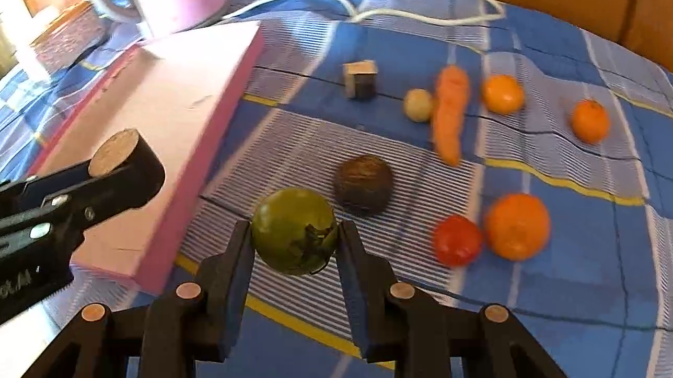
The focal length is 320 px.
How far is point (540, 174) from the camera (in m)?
0.188
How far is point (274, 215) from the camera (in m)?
0.108
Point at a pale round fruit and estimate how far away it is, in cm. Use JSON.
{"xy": [419, 104], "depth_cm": 23.8}
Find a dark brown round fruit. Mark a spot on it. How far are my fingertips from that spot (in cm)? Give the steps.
Where the fingertips would meet: pixel (295, 231), depth ~ 12.9 cm
Dark brown round fruit: pixel (364, 184), depth ~ 18.8 cm
Ahead = object depth - fingertip depth = 18.8 - 12.9 = 5.9 cm
Right of the fingertips ~ 4.2 cm
Down from the fingertips ~ -1.2 cm
Distance = sqrt(ahead**2 + right**2 + down**2) = sqrt(5.9**2 + 4.2**2 + (-1.2)**2) = 7.3 cm
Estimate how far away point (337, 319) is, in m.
0.151
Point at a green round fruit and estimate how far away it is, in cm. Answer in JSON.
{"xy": [293, 229], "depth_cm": 10.4}
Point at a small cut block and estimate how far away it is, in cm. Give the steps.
Position in the image: (360, 78)
Edge pixels: (360, 61), (360, 100)
Apparent size = 100 - 61 = 39 px
Real size ~ 3.4 cm
Depth = focal length * real size / apparent size = 320 * 3.4 / 39 = 27.9 cm
